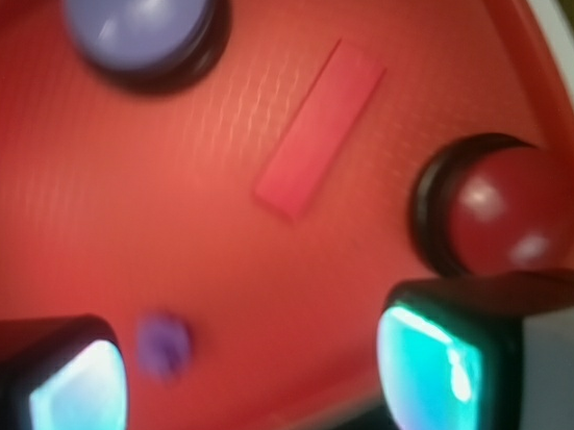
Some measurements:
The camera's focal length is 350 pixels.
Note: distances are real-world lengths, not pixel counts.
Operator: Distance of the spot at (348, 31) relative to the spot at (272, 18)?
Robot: 4.4 centimeters
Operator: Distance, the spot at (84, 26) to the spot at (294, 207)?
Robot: 14.4 centimeters
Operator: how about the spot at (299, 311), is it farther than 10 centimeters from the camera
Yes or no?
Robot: Yes
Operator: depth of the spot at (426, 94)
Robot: 19.8 centimeters
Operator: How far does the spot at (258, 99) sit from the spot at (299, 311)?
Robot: 12.6 centimeters
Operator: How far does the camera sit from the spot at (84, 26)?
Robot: 15.7 centimeters
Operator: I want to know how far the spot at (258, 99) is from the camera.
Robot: 19.3 centimeters
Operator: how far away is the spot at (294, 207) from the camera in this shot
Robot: 19.6 centimeters
